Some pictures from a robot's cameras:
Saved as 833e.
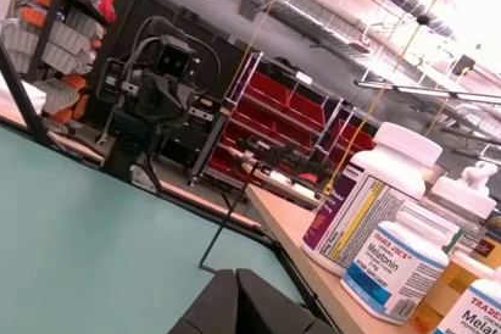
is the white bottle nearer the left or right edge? Right.
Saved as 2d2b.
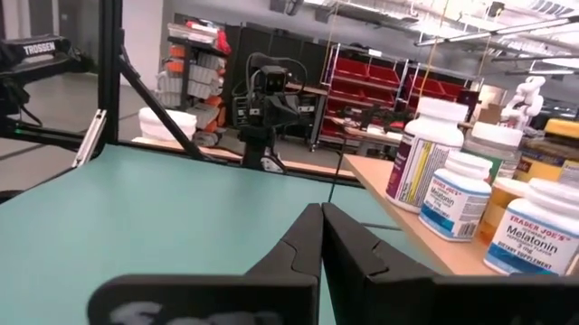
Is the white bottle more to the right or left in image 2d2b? Right.
